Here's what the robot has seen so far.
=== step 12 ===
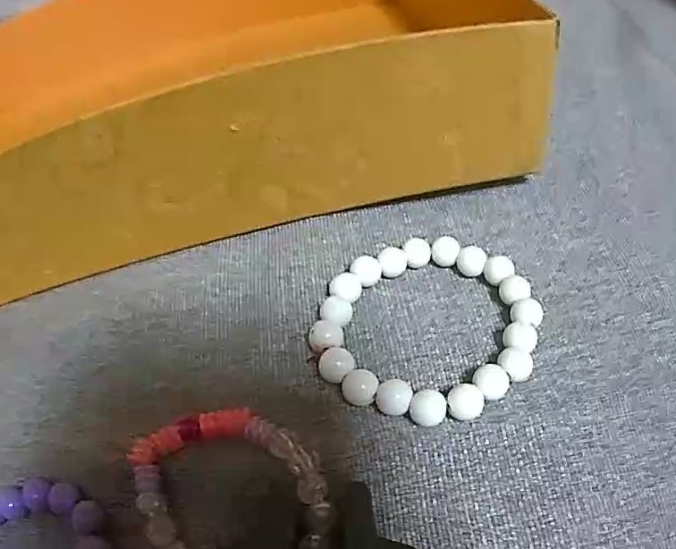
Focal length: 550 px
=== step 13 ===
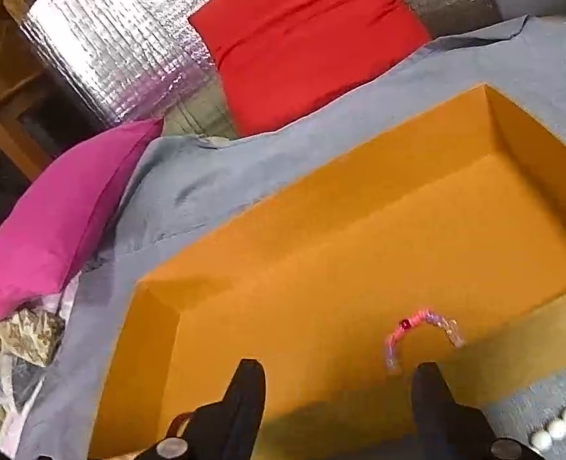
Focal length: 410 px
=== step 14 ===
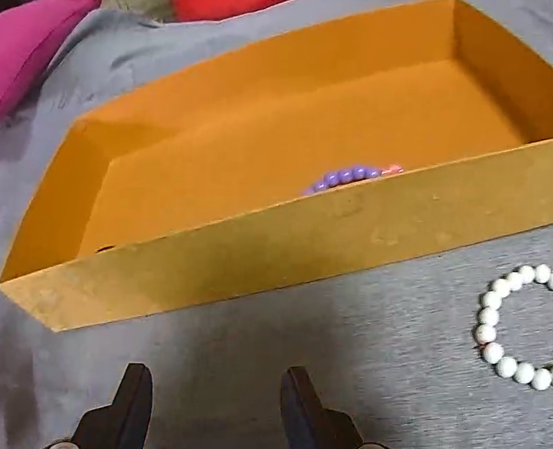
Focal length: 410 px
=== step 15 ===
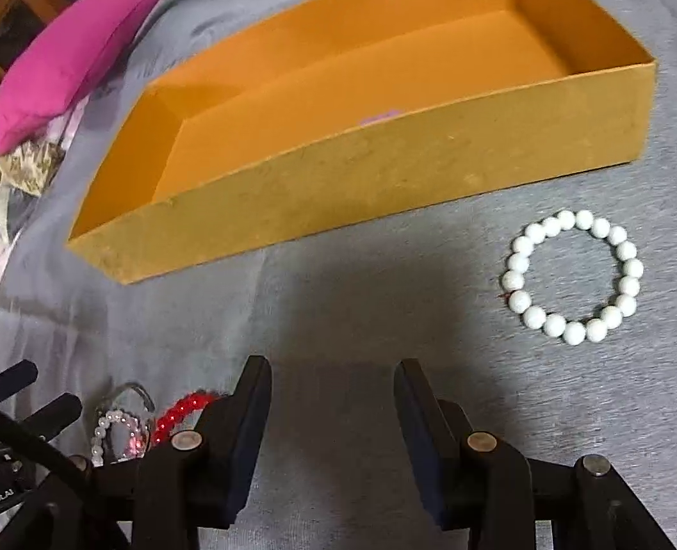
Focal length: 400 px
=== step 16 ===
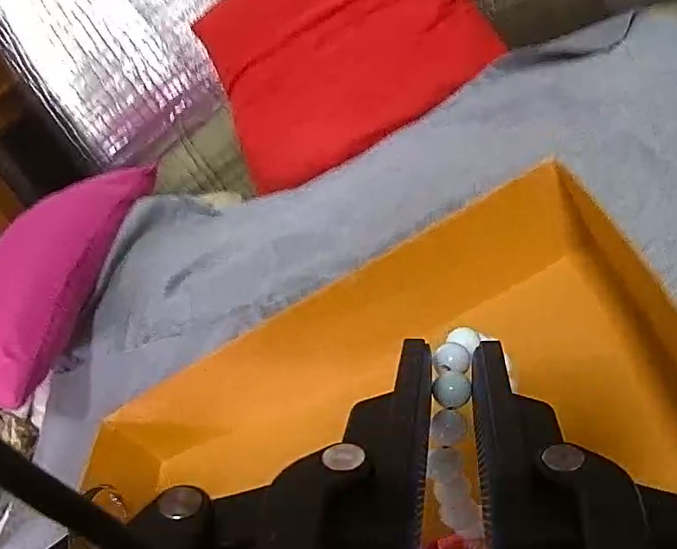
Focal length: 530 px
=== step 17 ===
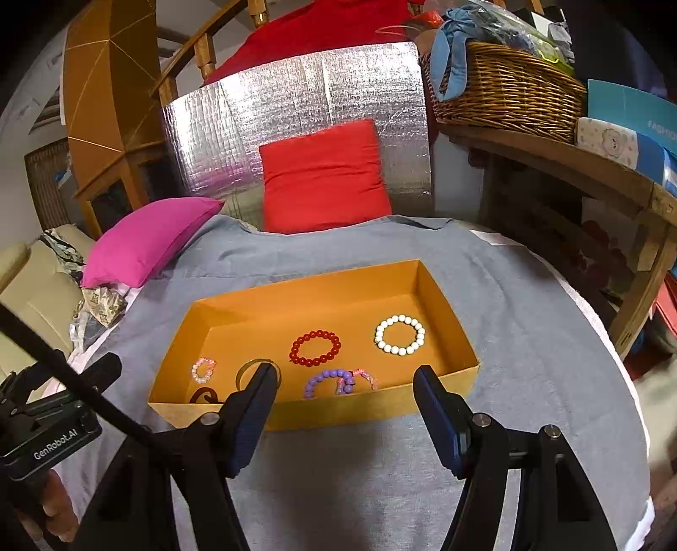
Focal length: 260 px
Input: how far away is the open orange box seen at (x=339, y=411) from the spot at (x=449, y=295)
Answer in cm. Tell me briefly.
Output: Just about 25.6 cm.
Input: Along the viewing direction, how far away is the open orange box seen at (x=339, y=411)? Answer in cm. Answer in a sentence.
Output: I'd estimate 23.0 cm.
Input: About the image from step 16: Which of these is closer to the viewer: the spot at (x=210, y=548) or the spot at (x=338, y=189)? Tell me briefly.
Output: the spot at (x=210, y=548)
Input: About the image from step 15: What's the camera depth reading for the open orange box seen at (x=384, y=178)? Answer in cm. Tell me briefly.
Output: Somewhere near 18.0 cm.
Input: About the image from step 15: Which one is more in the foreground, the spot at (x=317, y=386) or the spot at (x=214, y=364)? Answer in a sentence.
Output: That would be the spot at (x=317, y=386).
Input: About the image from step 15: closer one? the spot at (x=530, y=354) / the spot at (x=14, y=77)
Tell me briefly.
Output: The spot at (x=530, y=354), I think.
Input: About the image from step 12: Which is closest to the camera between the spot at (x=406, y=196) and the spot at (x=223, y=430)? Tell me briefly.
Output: The spot at (x=223, y=430), I think.
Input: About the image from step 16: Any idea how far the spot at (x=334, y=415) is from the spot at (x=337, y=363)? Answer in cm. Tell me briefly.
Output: Straight line: 3.2 cm.
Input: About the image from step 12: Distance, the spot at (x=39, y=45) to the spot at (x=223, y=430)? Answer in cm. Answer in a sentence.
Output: It comes to 29.1 cm.
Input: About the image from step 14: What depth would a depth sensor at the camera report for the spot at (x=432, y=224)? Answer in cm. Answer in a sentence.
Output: I'd estimate 19.3 cm.
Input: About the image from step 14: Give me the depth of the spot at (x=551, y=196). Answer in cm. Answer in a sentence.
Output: The camera is 18.0 cm from the spot at (x=551, y=196).
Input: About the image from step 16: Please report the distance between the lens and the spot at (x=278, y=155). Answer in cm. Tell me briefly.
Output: Around 72.1 cm.
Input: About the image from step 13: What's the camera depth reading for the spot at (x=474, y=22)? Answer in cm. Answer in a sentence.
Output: The camera is 77.8 cm from the spot at (x=474, y=22).
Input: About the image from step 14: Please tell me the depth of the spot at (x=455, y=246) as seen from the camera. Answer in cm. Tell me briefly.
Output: Close to 20.6 cm.
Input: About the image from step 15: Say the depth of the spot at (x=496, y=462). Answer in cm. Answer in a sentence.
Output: It's 6.9 cm away.
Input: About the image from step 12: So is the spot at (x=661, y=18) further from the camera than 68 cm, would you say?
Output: nope
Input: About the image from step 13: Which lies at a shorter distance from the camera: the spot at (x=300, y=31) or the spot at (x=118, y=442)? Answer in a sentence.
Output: The spot at (x=118, y=442) sits closer.
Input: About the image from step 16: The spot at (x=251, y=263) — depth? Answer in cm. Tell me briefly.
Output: Depth: 54.0 cm.
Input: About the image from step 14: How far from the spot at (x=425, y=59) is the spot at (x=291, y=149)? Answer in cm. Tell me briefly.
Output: Roughly 15.5 cm in a straight line.
